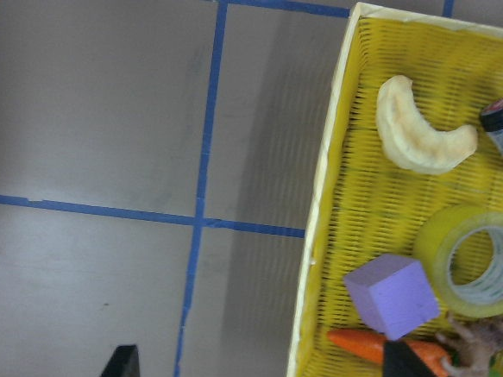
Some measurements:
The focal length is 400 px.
How long is a straight line from the fingertips to the tape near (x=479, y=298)?
Answer: Around 14.4 in
